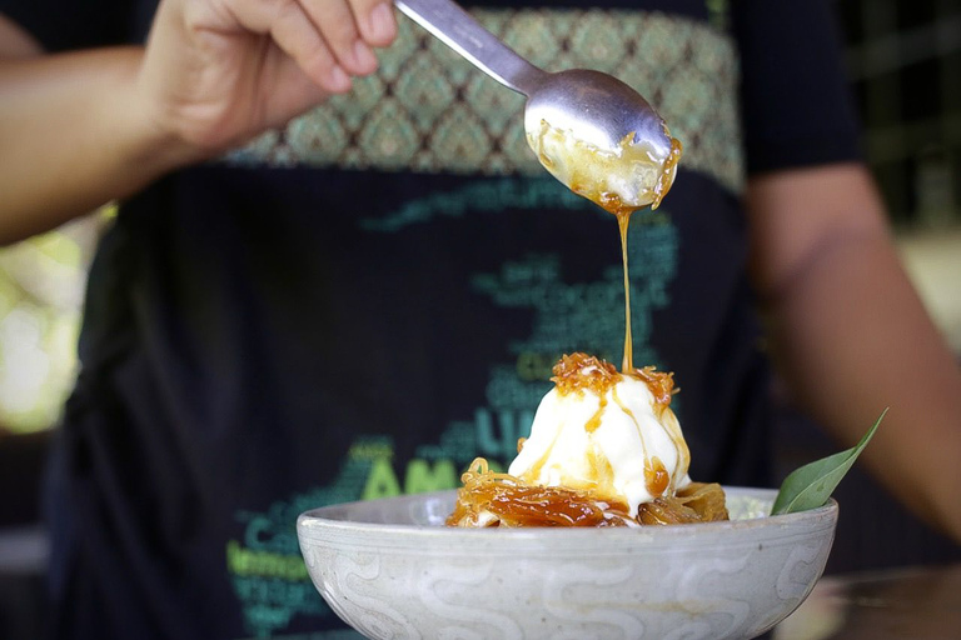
**Estimate depth: the green leaf at pixel (818, 479). Answer in a sentence.**
I'd say 0.474m.

**Confirm or deny: the scoop of ice cream at pixel (606, 434) is wider than 0.02m. (Y/N)**
Y

**Between the scoop of ice cream at pixel (606, 434) and the bowl rim at pixel (544, 531), what's closest to the camera? Answer in a sentence.**
The bowl rim is the nearer one.

